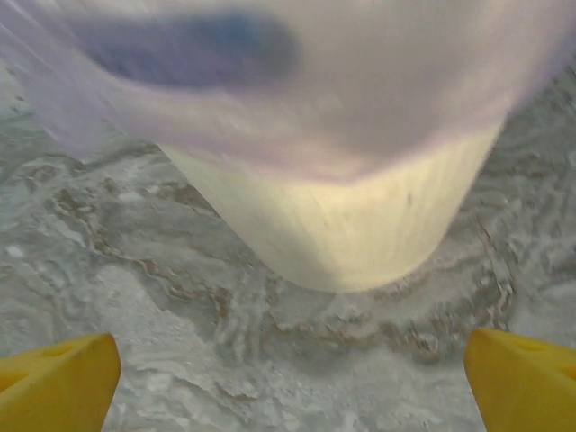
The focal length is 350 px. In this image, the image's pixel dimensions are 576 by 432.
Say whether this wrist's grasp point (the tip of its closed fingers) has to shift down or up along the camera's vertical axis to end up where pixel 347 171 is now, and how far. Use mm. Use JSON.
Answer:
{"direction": "up", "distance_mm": 53}

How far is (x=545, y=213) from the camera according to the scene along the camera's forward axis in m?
0.318

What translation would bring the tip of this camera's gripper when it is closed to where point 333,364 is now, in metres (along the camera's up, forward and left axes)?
(-0.087, 0.198, -0.036)

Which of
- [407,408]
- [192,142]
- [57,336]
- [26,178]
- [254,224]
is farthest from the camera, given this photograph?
[26,178]

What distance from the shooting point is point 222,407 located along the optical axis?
0.292 meters

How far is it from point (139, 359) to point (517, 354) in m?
0.334

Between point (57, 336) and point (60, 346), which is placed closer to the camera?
point (60, 346)

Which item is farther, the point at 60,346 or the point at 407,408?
the point at 407,408

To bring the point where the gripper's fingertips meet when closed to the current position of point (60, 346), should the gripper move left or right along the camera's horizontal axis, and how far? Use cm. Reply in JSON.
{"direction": "left", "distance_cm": 5.6}

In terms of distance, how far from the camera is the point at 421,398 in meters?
0.265

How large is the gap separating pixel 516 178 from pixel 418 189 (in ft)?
0.763

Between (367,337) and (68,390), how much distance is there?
257mm

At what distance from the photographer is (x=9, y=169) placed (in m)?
0.518

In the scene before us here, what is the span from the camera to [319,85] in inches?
4.10

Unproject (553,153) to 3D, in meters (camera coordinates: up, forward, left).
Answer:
(0.063, 0.347, -0.264)

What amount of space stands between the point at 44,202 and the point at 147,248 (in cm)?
19.3

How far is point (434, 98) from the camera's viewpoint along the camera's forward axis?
115 mm

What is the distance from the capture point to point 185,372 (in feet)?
1.027

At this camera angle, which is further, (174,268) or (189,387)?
(174,268)

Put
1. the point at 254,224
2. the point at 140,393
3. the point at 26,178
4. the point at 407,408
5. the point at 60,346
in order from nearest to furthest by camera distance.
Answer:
the point at 60,346 → the point at 254,224 → the point at 407,408 → the point at 140,393 → the point at 26,178

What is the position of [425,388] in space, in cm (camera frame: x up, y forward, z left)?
(-13.3, 26.8, -10.5)

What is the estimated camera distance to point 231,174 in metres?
0.150

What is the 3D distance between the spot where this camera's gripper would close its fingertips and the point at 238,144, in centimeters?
7.3

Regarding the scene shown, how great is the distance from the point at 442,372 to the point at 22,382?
0.282 m

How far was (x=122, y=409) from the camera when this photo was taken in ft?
1.011

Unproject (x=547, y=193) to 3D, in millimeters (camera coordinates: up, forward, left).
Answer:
(21, 327, -243)

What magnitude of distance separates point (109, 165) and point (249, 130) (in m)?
0.427
